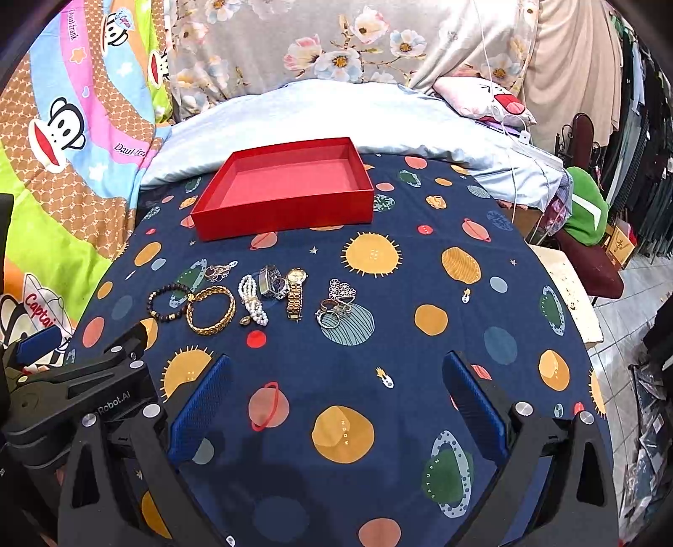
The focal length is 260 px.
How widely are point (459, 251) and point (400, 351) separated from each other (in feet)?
0.53

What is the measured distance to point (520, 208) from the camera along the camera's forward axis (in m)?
0.51

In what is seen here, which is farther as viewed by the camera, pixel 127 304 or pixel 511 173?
pixel 511 173

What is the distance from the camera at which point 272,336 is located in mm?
234

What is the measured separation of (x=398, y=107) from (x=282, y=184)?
27.22 inches

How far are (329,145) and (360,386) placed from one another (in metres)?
0.45

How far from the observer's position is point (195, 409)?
0.07m

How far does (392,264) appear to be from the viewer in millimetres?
289

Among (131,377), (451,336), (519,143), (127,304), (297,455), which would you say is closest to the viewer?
(131,377)

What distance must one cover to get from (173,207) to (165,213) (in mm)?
22

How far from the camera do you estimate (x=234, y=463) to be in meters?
0.15

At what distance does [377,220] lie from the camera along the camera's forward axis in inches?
13.45

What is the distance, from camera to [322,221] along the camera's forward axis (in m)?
0.33

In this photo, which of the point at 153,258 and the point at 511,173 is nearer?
the point at 153,258

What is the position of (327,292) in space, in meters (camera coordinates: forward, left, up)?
(0.267, 0.011, -0.009)

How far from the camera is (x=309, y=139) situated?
0.46 meters

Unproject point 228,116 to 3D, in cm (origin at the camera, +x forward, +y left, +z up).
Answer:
(77.3, 41.5, 63.1)

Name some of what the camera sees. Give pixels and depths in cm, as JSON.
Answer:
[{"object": "space-print cloth", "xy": [337, 358], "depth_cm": 21.8}]
